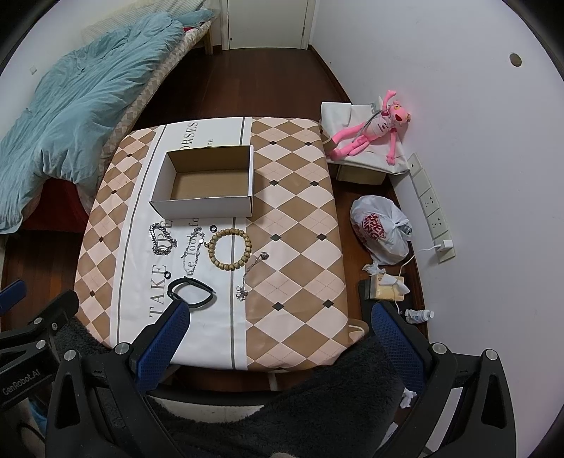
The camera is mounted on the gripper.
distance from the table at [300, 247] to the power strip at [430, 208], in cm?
approx. 61.1 centimeters
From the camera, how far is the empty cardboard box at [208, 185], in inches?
approx. 16.4 inches
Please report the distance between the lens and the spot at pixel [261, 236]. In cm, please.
approx. 38.5 centimeters
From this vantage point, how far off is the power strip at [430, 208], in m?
approx. 0.666 meters
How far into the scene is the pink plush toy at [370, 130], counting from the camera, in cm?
approx. 79.8 centimeters
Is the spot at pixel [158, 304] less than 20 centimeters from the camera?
no
